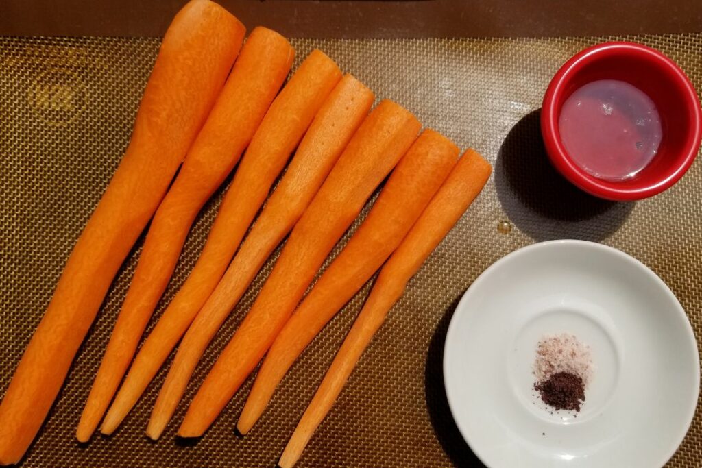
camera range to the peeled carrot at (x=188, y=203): 15.0 inches.
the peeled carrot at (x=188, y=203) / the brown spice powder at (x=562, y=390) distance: 7.6 inches.
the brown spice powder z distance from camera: 15.1 inches.
